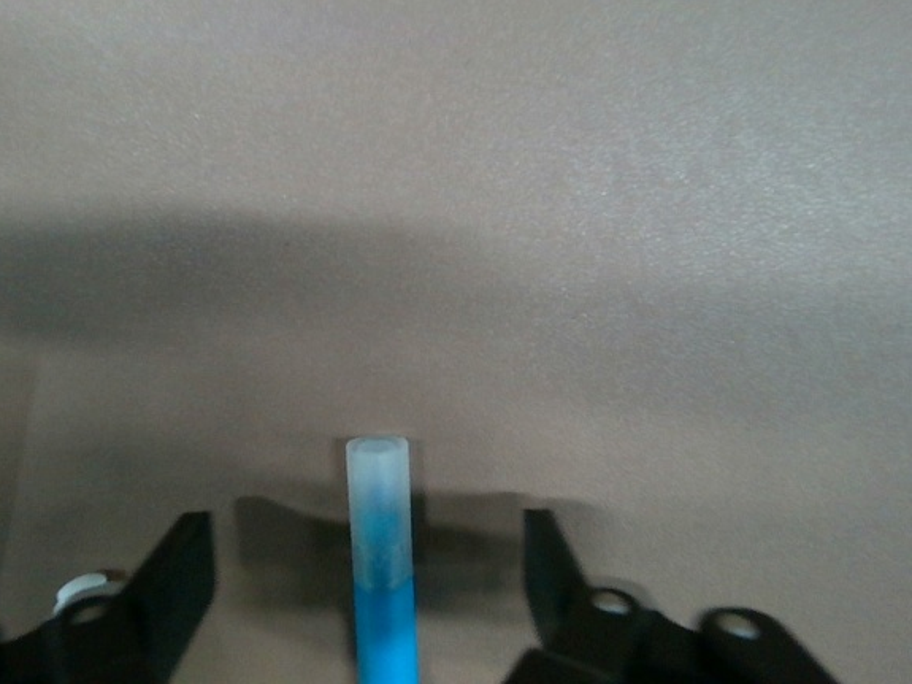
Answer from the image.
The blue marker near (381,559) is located 2.1 cm from the end effector's fingertips.
